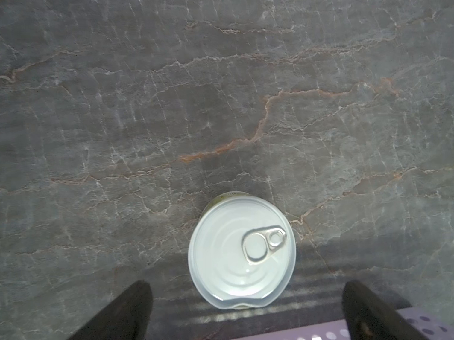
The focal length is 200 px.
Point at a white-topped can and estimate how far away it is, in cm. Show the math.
Pixel: (242, 243)
Edge pixels: (193, 231), (290, 277)
Size in the image = √((290 - 193)² + (277 - 231)²) = 107 px
True size ≈ 7.5 cm
Depth = focal length · true size / size in the image = 200 · 7.5 / 107 = 14.0 cm
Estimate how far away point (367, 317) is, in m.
0.07
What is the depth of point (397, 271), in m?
0.23
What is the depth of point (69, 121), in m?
0.18
